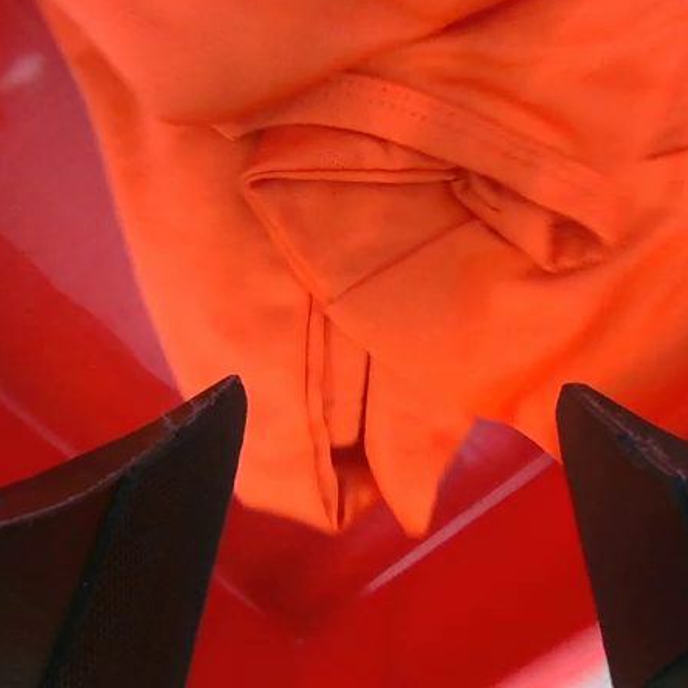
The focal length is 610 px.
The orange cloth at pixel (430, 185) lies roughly 68 mm from the fingertips.
